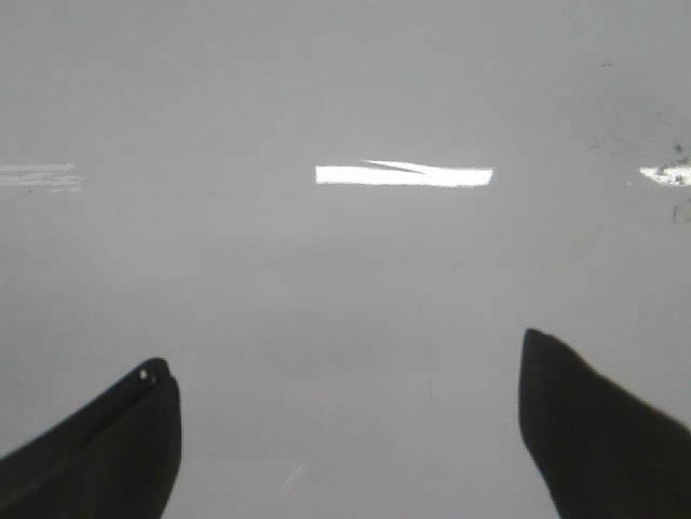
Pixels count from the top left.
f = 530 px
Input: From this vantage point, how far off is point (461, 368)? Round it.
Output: I'd say 40 cm.
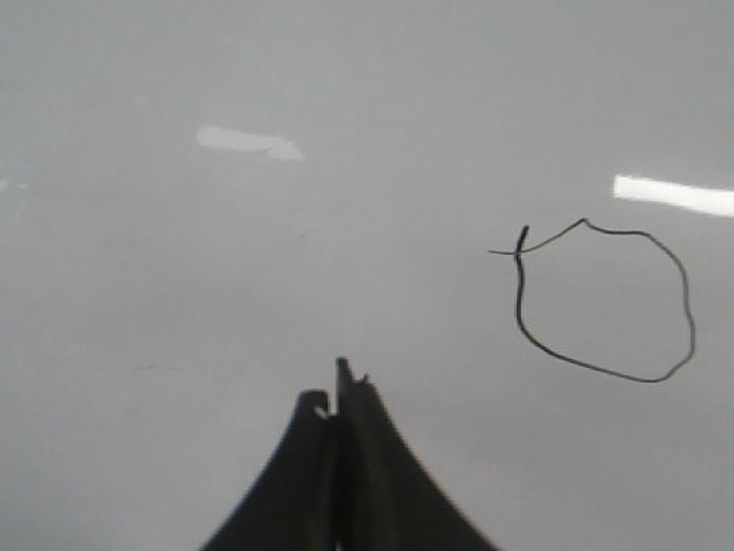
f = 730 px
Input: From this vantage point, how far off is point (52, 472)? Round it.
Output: I'd say 51 cm.
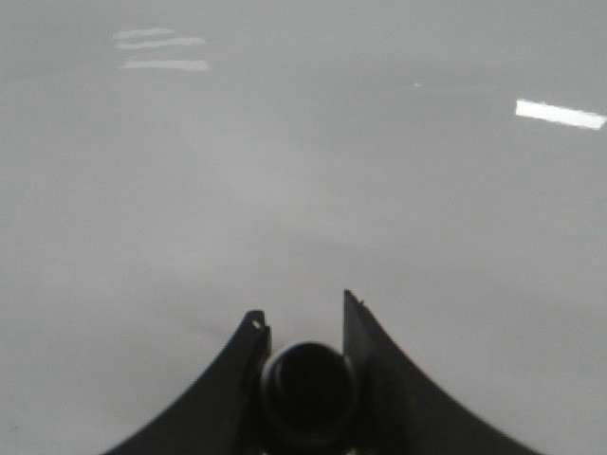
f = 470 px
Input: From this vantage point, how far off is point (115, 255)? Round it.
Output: I'd say 21 cm.
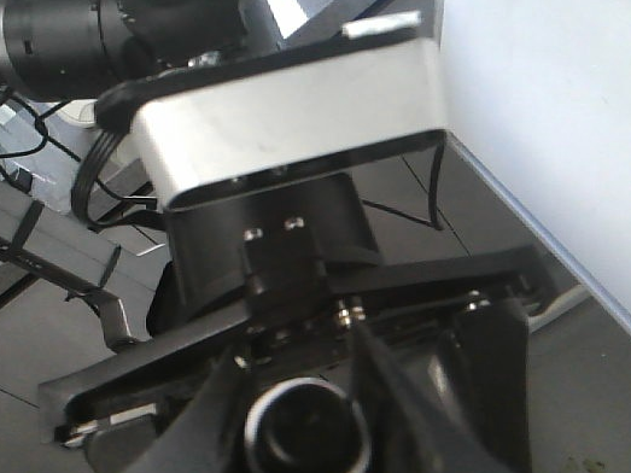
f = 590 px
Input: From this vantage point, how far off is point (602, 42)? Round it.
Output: I'd say 47 cm.
